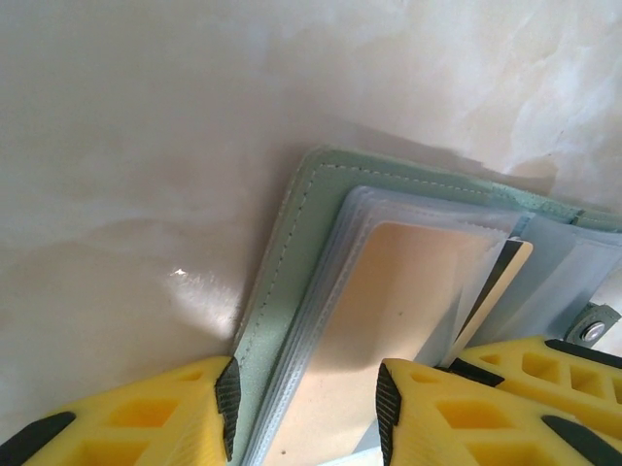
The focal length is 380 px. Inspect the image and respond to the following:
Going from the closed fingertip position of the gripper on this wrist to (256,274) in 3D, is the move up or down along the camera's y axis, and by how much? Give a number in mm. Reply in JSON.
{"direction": "up", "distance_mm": 26}

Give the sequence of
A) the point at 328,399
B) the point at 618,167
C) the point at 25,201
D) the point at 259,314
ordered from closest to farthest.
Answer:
the point at 25,201
the point at 259,314
the point at 328,399
the point at 618,167

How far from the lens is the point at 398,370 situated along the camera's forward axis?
82mm

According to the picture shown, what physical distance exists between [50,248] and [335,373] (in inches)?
3.04

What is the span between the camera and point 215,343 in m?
0.089

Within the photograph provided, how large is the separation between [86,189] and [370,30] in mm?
57

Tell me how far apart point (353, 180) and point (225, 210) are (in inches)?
1.09

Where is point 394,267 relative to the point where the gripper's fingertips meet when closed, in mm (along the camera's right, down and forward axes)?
(21, -27, 1)

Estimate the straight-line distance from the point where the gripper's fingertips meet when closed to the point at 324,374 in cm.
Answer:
1.4

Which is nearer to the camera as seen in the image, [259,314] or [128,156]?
[128,156]

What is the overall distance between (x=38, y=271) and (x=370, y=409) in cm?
10.7

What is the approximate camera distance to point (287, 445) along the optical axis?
12.0 centimetres

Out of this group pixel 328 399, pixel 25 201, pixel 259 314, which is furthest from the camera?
pixel 328 399

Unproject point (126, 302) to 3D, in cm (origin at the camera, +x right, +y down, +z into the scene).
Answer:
(-3.5, 1.3, 7.4)

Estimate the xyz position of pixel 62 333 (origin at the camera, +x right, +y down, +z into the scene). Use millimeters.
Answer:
(-45, 18, 71)

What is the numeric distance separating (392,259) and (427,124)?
3.2 cm

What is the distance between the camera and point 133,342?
79 mm

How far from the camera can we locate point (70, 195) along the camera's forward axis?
0.061 meters

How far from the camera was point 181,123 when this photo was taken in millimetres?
63

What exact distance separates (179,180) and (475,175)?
7.7 centimetres

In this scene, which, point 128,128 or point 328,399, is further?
point 328,399

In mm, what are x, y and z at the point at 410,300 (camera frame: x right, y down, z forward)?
(29, 17, 103)

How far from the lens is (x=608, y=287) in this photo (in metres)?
0.182

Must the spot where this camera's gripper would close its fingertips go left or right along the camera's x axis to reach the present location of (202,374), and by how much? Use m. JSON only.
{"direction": "left", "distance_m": 0.022}

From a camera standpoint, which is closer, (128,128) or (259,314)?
(128,128)

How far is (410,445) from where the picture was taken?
2.65 inches

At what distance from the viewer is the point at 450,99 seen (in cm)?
8.6
